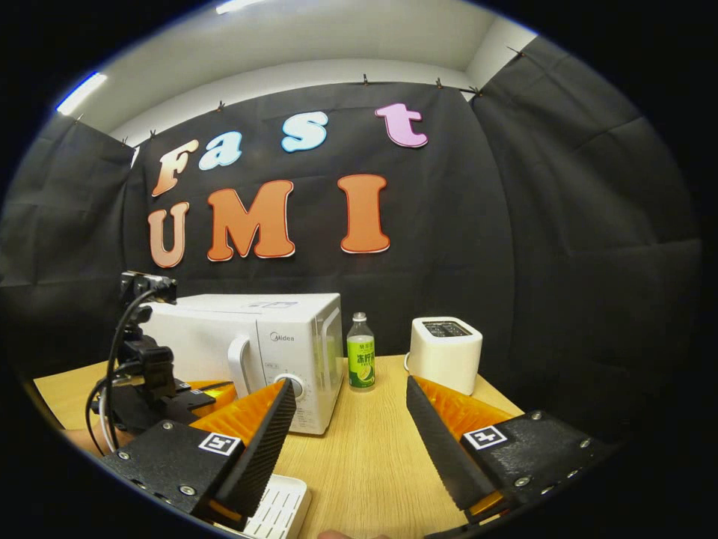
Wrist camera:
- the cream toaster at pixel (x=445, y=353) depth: 36 centimetres
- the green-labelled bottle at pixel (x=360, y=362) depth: 47 centimetres
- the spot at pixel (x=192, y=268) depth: 77 centimetres
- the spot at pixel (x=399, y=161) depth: 73 centimetres
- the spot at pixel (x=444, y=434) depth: 7 centimetres
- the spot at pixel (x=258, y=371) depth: 28 centimetres
